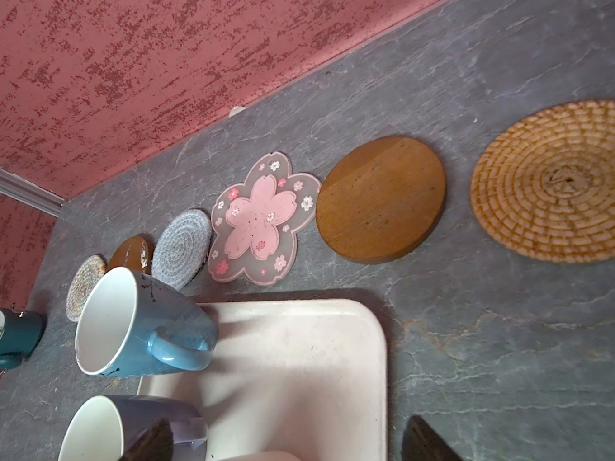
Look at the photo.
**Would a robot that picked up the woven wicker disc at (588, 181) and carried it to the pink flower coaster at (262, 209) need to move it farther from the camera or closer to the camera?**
farther

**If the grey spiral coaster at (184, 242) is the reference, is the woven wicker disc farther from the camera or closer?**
closer

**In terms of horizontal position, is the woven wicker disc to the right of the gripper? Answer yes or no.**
yes

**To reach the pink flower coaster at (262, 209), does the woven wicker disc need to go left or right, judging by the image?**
left

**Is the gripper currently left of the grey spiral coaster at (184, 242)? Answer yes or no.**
no

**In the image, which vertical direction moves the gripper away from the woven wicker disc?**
down

